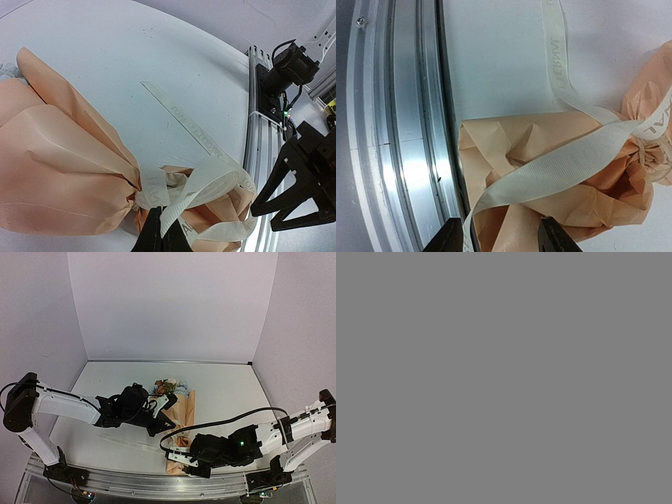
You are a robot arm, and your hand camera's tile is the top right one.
**Question:** Could you tell me how far apart the aluminium rail at (393, 130) and the spot at pixel (515, 49) really are?
**Answer:** That's roughly 0.136m.

**Question:** how far away is the spot at pixel (529, 32) from the camera in this shot
**Answer:** 0.196m.

**Question:** I need to know if the aluminium rail at (393, 130) is closer than 0.29m to the camera. (yes/no)
**Answer:** yes

**Question:** Give an estimate of the distance between the spot at pixel (655, 249) and the spot at pixel (551, 187).
**Answer:** I get 0.265m.

**Question:** Check whether the distance from the camera to the spot at pixel (658, 44) exceeds 0.13m. (yes/no)
**Answer:** yes

